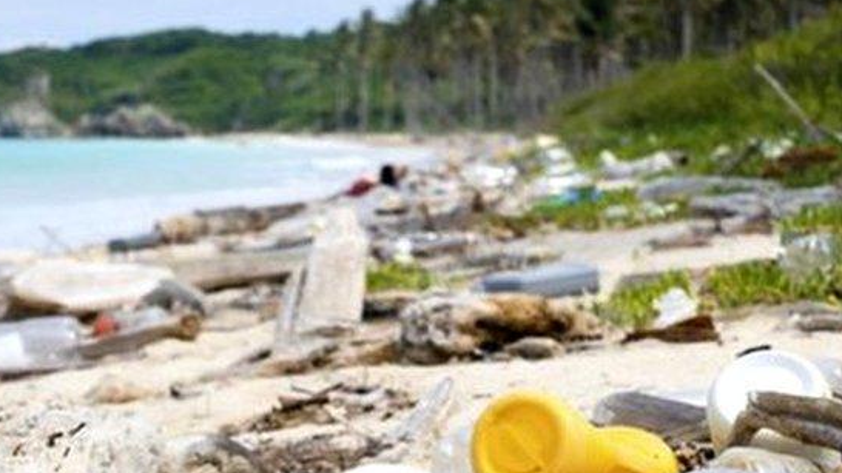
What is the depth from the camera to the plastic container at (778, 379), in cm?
419.1
